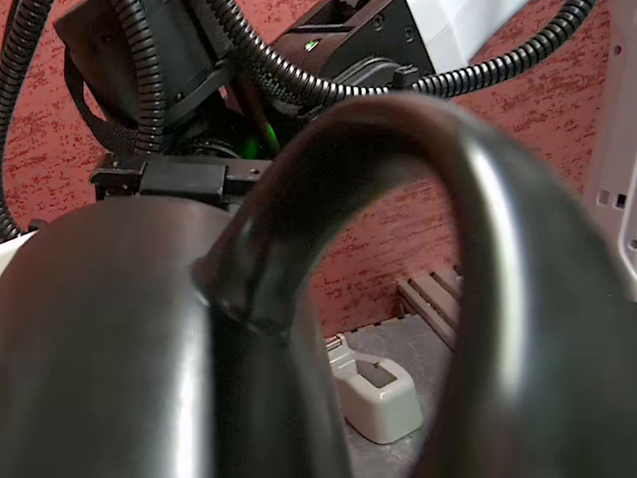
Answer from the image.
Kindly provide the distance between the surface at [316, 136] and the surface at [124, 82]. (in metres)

0.162 m.

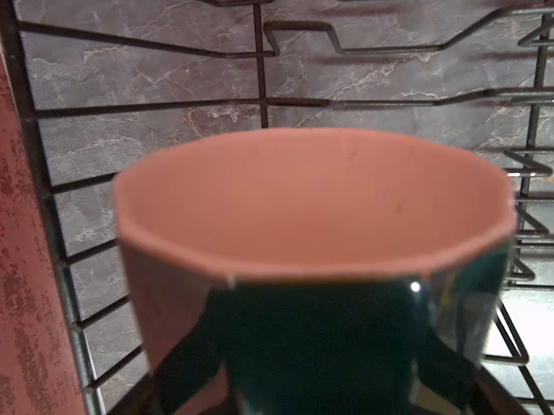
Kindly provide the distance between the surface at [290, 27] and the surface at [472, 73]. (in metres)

0.111 m.

